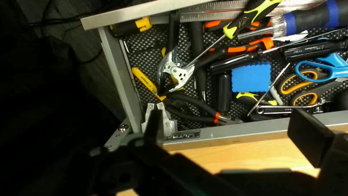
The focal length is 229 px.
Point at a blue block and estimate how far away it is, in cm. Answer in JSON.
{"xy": [251, 76], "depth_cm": 37.9}
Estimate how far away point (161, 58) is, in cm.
41.5
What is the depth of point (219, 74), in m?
0.389
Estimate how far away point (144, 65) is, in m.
0.425
